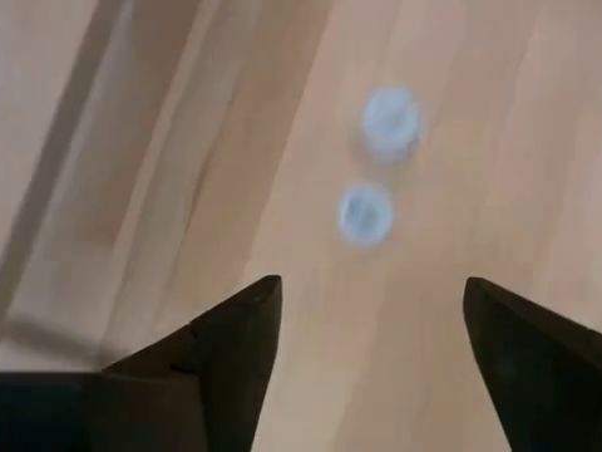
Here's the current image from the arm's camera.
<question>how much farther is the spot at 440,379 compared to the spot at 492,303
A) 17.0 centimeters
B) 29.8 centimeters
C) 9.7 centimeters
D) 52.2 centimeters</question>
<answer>A</answer>
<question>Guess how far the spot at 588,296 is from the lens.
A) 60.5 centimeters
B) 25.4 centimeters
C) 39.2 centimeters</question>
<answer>B</answer>
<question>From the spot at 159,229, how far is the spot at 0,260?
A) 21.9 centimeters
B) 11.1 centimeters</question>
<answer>B</answer>
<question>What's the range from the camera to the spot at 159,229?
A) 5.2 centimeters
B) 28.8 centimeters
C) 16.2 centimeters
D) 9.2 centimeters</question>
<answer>B</answer>
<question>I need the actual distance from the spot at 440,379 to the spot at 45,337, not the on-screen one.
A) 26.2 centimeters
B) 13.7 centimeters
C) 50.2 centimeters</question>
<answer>A</answer>
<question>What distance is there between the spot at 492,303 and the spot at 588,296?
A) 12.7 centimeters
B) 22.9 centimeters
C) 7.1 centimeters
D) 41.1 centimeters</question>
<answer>B</answer>
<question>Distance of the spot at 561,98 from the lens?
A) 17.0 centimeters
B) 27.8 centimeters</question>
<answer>B</answer>
